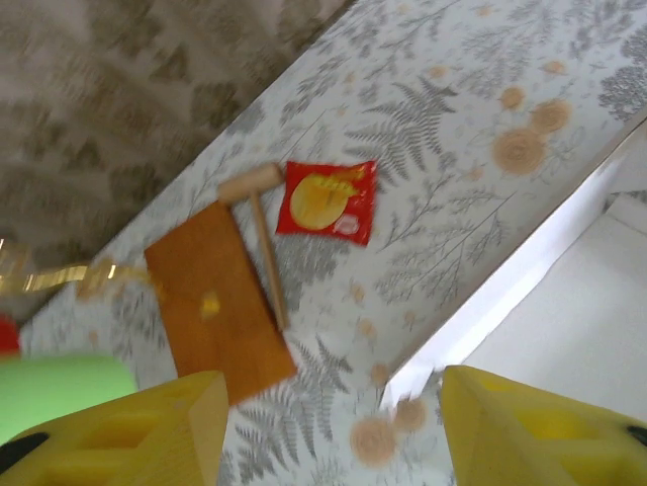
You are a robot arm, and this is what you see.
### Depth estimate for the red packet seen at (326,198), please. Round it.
~0.40 meters

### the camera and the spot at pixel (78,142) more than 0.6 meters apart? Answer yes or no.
no

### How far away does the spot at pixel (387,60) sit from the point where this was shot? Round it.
~0.43 meters

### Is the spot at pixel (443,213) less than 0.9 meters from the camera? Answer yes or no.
yes

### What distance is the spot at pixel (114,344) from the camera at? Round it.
~0.47 meters

